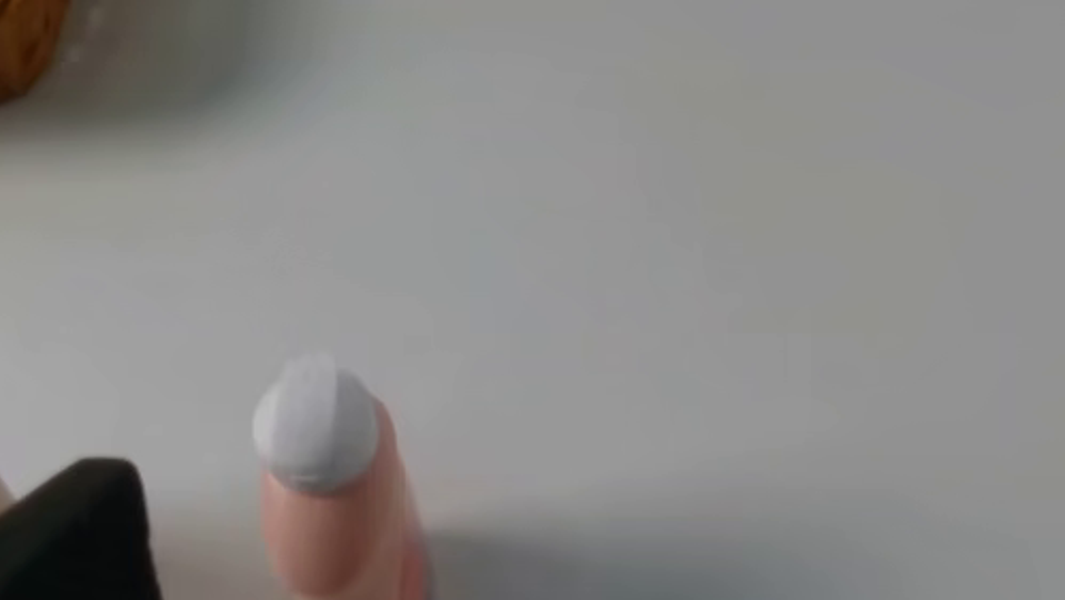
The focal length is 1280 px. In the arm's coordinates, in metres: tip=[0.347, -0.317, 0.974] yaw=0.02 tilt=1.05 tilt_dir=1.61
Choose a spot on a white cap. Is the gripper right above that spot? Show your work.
White cap: pixel (316, 419)
Where the gripper would land: below the picture
Error right in the picture ≈ -0.079 m
Error up in the picture ≈ 0.092 m
Picture right, in the arm's axes = (cos(yaw), sin(yaw)) = (cos(0.02), sin(0.02)) = (1.000, 0.020)
Picture up, in the arm's axes = (-sin(yaw), cos(yaw)) = (-0.020, 1.000)
Move = error right × picture right + error up × picture up = -0.079 × (1.000, 0.020) + 0.092 × (-0.020, 1.000) = (-0.081, 0.090) m
New position = tip + move = (0.347, -0.317) + (-0.081, 0.090) = (0.266, -0.227) m
Distance to move = √((-0.081)² + 0.090²) = 0.121 m
Lined up (within 0.02 m)? 0.121 ≥ 0.02, so no
